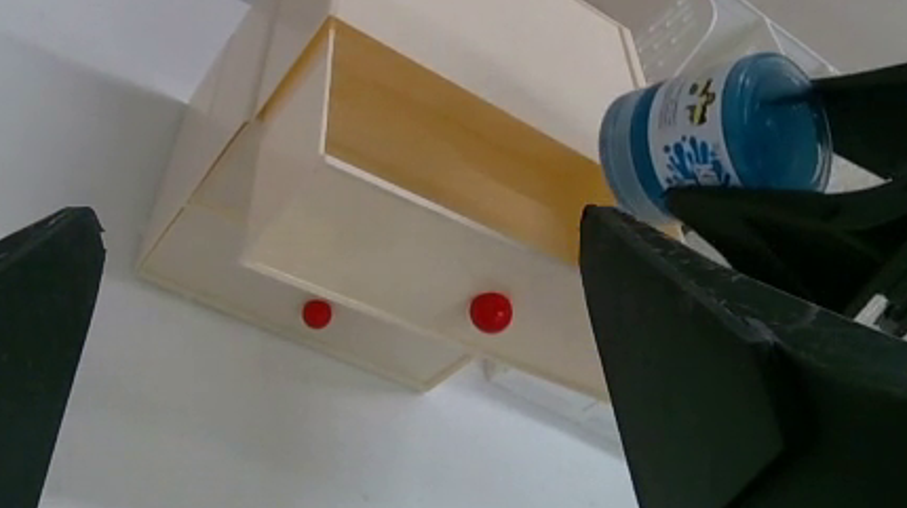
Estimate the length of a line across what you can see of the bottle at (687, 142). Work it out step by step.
Actual size ≈ 8.9 cm
Opposite edges: (601, 161), (824, 114)
Size in pixels = sqrt((824 - 601)^2 + (161 - 114)^2) = 228 px
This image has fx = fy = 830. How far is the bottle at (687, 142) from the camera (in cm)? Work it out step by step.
Depth = focal length * actual size / size in pixels = 830 * 8.9 / 228 = 32.4 cm
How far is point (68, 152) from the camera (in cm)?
54.7
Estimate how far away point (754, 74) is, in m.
0.315
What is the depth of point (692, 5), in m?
0.646
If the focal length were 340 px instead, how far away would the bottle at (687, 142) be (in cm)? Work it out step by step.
Depth = focal length * actual size / size in pixels = 340 * 8.9 / 228 = 13.3 cm
